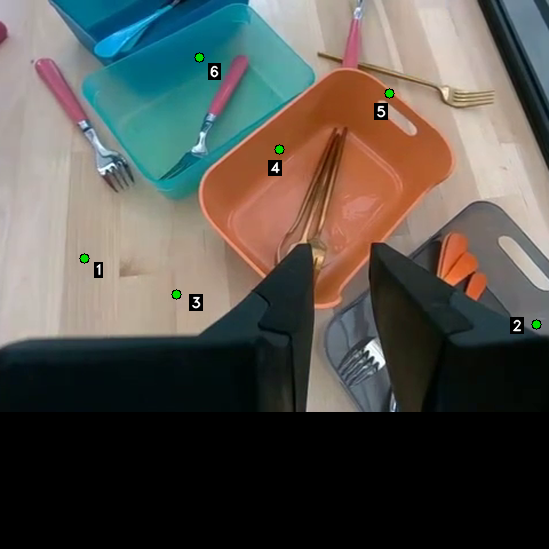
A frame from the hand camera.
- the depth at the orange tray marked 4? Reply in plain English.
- 0.360 m from the camera.
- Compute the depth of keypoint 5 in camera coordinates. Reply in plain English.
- Its depth is about 0.338 m.
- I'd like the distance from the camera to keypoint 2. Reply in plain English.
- About 0.317 m.
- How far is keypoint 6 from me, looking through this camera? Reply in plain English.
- Looks like 0.405 m.
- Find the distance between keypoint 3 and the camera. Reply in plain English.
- 0.337 m.
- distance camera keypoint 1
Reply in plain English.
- Close to 0.344 m.
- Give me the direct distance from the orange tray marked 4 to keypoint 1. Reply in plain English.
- I get 0.203 m.
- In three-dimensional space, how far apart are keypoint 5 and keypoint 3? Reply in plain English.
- My estimate is 0.268 m.
